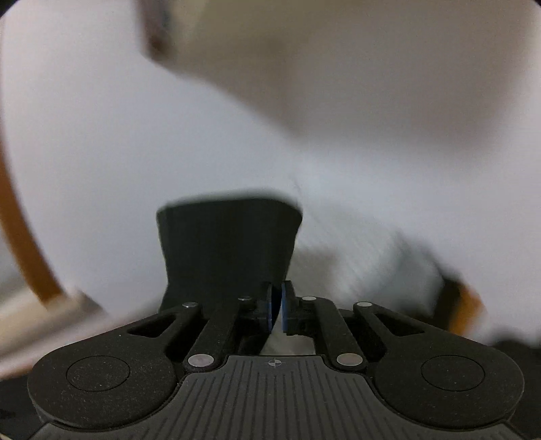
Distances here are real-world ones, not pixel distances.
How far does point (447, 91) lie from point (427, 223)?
20.8 centimetres

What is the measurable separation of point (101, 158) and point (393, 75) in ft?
1.753

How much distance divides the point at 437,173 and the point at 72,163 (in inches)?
24.97

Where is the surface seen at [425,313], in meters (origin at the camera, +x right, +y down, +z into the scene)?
(0.197, 0.117, 0.277)

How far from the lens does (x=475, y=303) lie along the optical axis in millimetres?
279

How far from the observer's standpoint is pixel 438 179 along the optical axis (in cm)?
31.8

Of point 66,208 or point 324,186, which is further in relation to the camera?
point 324,186

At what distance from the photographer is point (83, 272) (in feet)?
1.328

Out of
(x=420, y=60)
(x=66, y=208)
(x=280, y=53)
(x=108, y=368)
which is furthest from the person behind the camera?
(x=280, y=53)

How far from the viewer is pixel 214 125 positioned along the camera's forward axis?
0.494m

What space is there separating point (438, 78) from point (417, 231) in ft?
0.811

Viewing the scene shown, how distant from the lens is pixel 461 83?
22.3cm

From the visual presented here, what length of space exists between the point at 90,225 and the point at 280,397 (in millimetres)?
515

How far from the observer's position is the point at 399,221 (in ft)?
1.332

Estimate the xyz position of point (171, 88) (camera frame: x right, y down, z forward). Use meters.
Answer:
(-0.211, -0.274, 0.426)

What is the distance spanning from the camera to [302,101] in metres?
0.522

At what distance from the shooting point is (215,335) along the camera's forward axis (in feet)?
0.225

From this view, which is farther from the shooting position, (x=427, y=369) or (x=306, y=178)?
(x=306, y=178)

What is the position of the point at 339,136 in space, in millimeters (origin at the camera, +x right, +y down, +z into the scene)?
(126, -175, 471)

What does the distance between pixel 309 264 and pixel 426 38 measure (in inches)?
14.90

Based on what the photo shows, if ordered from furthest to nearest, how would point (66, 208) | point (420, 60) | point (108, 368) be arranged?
point (66, 208) → point (420, 60) → point (108, 368)

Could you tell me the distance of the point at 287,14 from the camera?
34.6cm

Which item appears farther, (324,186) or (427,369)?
(324,186)
